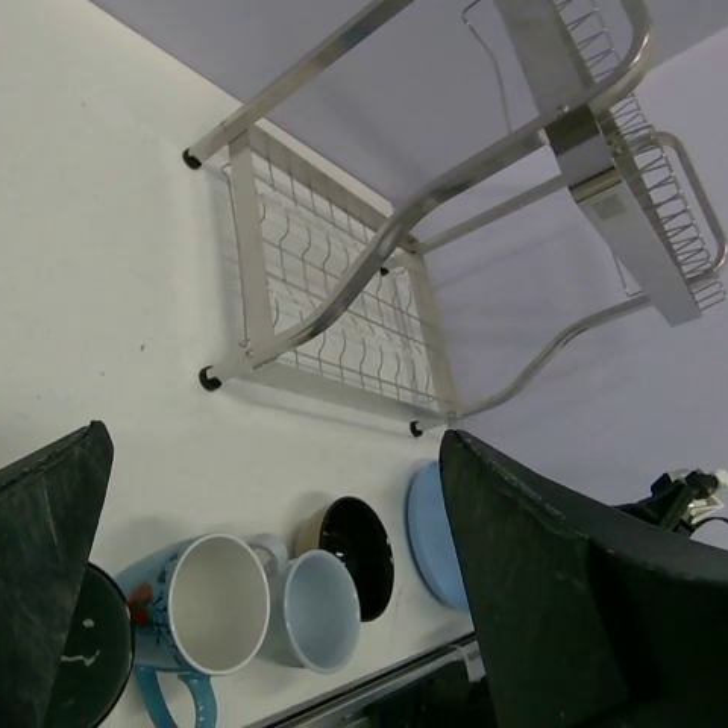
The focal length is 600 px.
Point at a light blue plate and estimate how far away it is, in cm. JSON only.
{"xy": [428, 530], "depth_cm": 76.2}
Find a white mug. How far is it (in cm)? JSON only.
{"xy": [314, 628], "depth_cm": 47.2}
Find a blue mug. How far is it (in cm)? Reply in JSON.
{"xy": [199, 602], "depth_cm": 39.6}
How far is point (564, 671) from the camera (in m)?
0.079
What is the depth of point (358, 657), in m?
0.593
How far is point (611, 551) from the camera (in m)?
0.072
